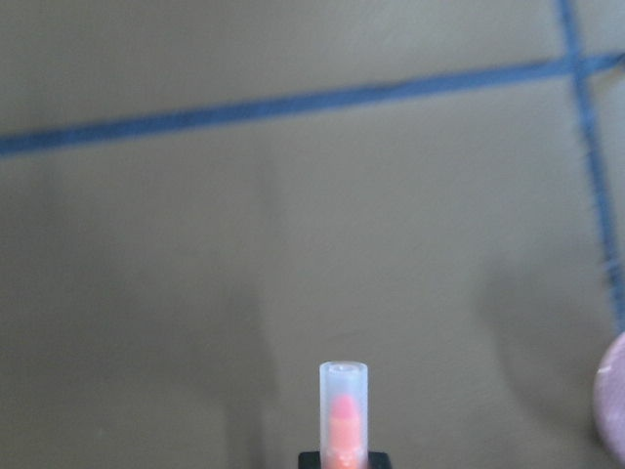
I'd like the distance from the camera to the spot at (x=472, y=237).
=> Maybe 23.0 cm.
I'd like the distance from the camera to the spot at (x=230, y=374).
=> Maybe 21.5 cm.
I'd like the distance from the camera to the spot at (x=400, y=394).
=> Maybe 22.0 cm.
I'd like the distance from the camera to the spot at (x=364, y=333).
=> Maybe 22.2 cm.
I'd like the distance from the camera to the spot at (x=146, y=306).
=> Maybe 21.6 cm.
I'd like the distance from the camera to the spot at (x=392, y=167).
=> Maybe 23.1 cm.
